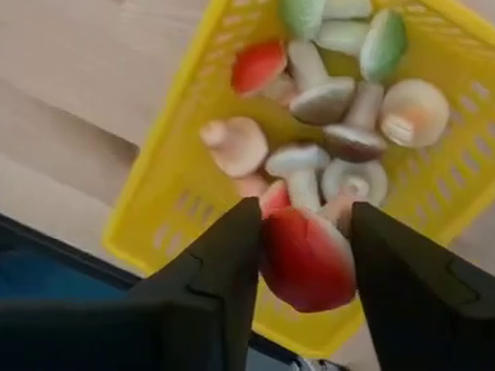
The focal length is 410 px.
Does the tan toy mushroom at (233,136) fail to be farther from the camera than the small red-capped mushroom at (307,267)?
No
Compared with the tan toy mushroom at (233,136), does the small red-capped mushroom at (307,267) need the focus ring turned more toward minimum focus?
Yes
